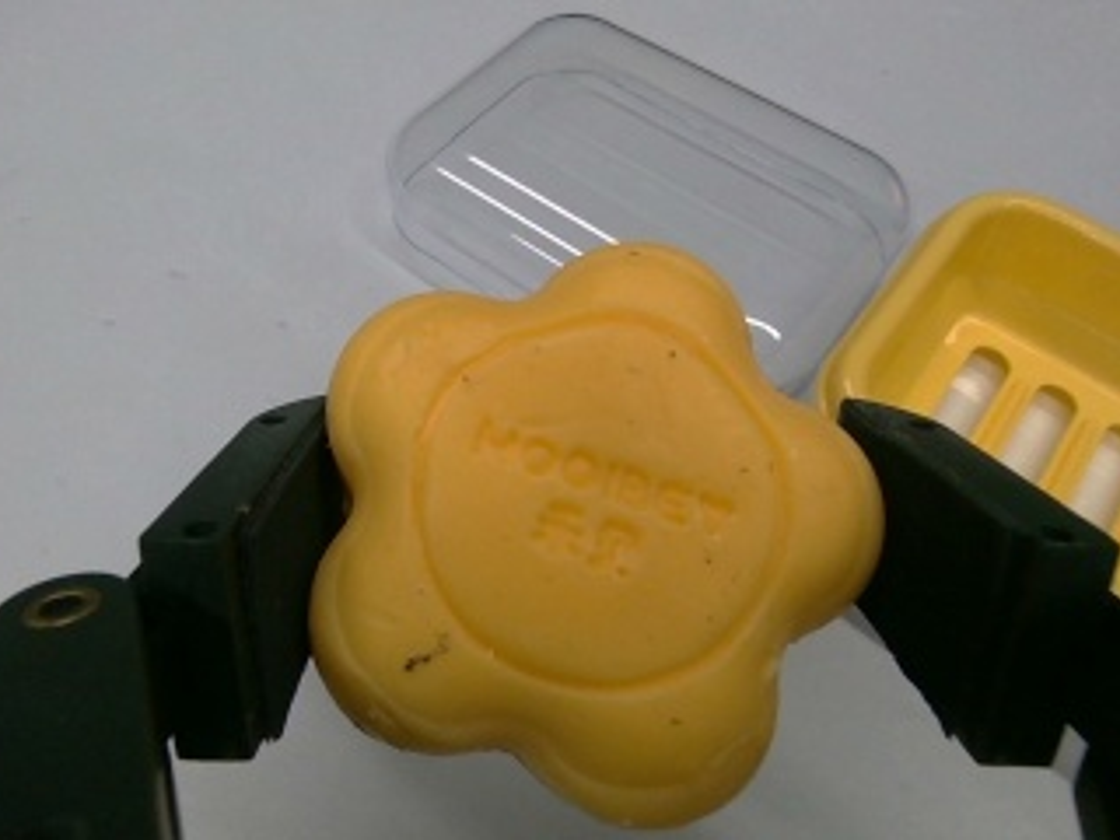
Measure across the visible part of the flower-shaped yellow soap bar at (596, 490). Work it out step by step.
Actual size ~ 5.3 cm
Opposite edges: (506, 746), (680, 255)
Apparent size = sqrt((680 - 506)**2 + (746 - 255)**2) = 521 px
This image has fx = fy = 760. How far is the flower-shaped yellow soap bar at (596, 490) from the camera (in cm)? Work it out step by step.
Depth = focal length * actual size / apparent size = 760 * 5.3 / 521 = 7.7 cm
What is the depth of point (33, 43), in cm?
25.9
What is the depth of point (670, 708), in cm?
6.7
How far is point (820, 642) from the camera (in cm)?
16.6
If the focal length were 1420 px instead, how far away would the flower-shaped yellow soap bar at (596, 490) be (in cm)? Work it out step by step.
Depth = focal length * actual size / apparent size = 1420 * 5.3 / 521 = 14.4 cm
